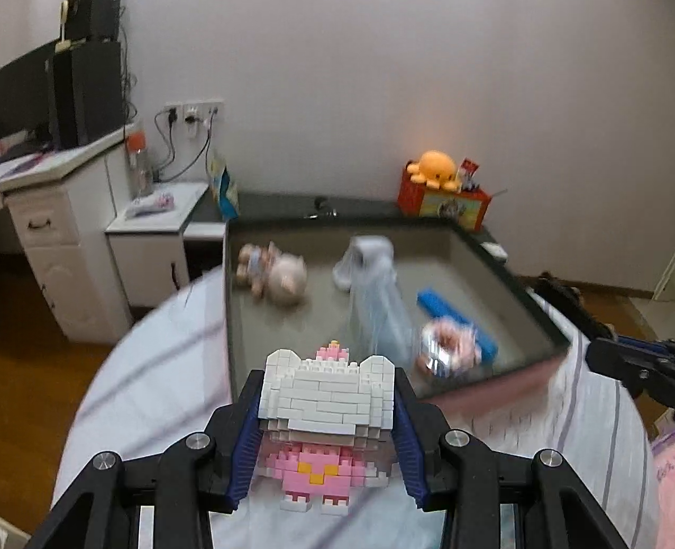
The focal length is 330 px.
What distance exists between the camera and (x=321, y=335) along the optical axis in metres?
0.286

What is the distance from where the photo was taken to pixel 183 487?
52 millimetres

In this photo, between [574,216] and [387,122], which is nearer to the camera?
[387,122]

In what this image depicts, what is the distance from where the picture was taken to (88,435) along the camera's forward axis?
0.166m

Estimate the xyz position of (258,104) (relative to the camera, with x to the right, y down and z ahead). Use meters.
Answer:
(-0.292, -0.650, 1.095)

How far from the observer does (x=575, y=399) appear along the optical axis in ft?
0.808

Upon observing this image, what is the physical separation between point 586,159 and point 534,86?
0.534m

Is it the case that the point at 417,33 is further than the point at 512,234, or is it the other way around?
the point at 512,234

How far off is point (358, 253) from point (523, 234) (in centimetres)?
157.8

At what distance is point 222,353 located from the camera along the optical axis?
25.6 centimetres

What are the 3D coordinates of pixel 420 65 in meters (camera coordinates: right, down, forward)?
(0.326, -0.811, 1.045)

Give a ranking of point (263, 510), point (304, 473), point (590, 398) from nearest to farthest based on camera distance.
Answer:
point (304, 473)
point (263, 510)
point (590, 398)

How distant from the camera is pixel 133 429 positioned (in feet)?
0.595

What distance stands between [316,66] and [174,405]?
47.22 inches

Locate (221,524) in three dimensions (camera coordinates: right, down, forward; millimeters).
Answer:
(-69, 150, 144)

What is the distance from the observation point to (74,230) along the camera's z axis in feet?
2.426

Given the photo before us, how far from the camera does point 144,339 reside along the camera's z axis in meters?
0.252

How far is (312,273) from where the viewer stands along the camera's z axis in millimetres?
357

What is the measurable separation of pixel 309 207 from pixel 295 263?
3.131ft

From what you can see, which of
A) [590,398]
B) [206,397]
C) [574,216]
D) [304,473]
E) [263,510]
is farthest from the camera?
[574,216]

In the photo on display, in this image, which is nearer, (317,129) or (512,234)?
(317,129)

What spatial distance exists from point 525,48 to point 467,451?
157.0 cm

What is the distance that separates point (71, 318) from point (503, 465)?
1.377 meters
